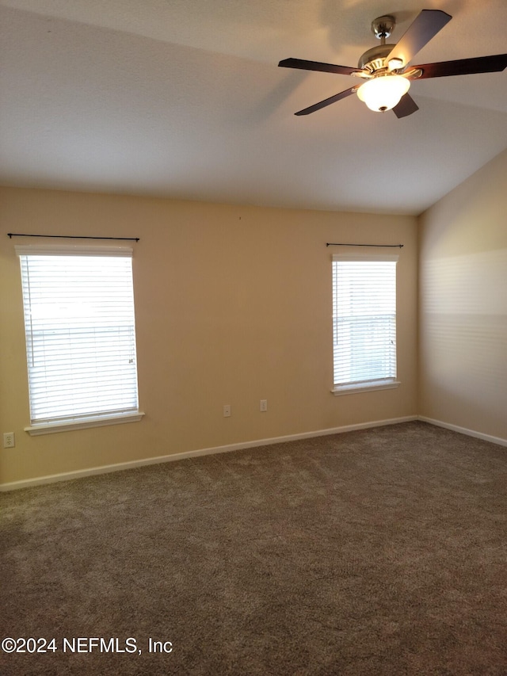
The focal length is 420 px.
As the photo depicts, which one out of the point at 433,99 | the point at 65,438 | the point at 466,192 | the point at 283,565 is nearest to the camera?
the point at 283,565

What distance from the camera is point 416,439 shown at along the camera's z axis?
439cm

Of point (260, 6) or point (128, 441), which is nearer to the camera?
point (260, 6)

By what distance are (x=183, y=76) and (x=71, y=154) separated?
1106 millimetres

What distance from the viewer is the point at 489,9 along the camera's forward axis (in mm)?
2031

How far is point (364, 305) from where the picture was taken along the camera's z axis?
4750 millimetres

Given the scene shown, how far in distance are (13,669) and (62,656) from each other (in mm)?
183

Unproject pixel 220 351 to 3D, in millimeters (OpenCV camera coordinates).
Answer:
(-318, 130, 4098)

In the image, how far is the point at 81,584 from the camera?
7.33ft

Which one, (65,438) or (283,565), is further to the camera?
(65,438)

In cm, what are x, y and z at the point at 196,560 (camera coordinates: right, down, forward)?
(-33, 126, 241)

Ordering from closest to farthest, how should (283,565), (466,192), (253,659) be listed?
(253,659), (283,565), (466,192)

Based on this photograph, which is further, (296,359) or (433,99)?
(296,359)

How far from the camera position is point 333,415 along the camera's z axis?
15.3 feet

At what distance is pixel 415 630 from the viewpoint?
1.86 metres

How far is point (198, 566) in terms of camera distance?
7.73 ft

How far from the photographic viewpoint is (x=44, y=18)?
1963 mm

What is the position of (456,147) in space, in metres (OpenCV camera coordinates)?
(1.77, -1.66, 3.69)

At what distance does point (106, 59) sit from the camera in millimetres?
2229

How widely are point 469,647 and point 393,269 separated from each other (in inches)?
151

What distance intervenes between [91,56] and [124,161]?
1002 millimetres

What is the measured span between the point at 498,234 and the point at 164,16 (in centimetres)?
351

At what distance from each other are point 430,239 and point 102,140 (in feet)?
11.8
